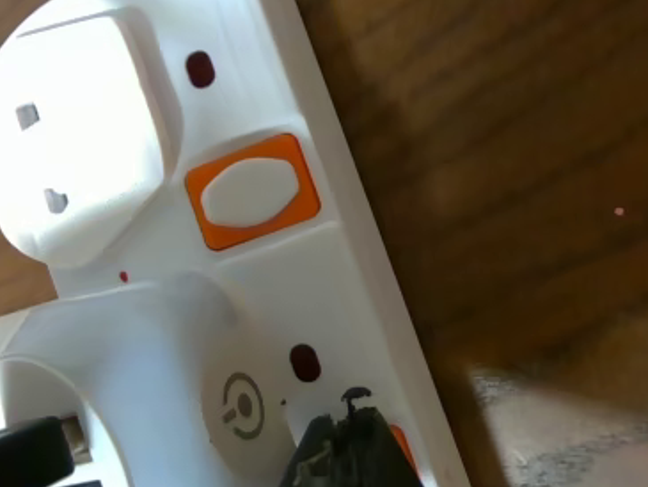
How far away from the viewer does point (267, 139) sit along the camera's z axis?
104 millimetres

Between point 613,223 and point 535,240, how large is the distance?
0.044ft

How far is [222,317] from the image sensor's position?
0.087 m

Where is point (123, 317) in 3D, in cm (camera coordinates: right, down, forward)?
(-2.8, 1.0, 8.2)

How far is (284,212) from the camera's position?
0.104 meters

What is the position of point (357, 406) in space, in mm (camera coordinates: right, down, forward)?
(6, 29, 102)

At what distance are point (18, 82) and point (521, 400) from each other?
0.119 meters

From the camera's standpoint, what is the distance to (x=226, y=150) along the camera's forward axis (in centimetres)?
10.5

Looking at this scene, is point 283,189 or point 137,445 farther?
point 283,189

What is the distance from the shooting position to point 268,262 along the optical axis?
4.11 inches

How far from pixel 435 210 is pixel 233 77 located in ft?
0.151

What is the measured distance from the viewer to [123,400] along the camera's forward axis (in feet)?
0.253

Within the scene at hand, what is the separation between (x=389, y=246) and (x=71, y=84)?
0.070 meters

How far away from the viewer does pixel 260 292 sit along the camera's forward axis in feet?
0.343

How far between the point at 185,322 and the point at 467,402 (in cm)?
6.3

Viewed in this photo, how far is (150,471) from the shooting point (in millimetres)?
77

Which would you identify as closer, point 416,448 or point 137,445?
point 137,445

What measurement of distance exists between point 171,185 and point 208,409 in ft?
0.150

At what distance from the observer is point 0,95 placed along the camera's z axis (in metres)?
0.120

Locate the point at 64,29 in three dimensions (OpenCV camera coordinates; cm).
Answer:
(-4.9, -4.1, 10.9)
